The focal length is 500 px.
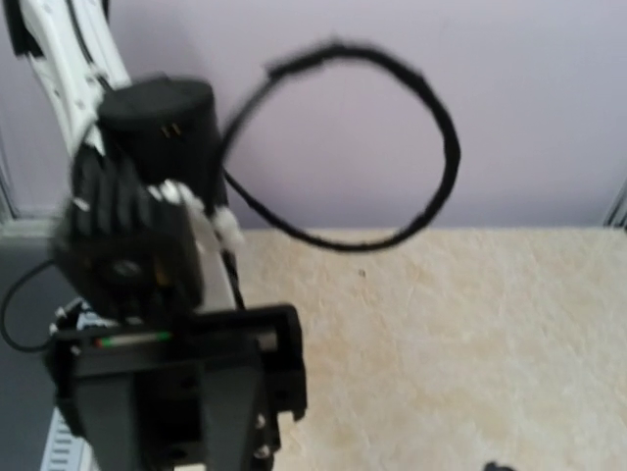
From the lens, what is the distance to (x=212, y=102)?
0.715 feet

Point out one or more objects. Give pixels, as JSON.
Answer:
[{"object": "black cable", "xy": [447, 129]}]

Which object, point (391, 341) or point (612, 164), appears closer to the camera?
point (391, 341)

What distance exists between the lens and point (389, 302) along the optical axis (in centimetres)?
62.8

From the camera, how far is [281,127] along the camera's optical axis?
661mm

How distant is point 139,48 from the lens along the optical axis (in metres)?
0.566

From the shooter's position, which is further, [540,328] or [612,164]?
[612,164]

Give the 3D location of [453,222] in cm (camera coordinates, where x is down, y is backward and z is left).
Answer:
(-2.3, -81.2, -24.0)

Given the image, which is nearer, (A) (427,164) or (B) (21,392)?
(B) (21,392)

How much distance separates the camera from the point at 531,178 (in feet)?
2.497

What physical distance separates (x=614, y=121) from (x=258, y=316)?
0.738 m

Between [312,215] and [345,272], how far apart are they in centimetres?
14.3

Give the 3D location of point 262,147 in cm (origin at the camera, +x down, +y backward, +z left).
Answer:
(-12.1, -68.1, 6.4)

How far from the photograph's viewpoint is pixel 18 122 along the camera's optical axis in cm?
60.9

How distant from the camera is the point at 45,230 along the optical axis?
0.681 m

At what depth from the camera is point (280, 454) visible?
1.541ft

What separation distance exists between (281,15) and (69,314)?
0.440 m

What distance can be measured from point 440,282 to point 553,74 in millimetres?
330
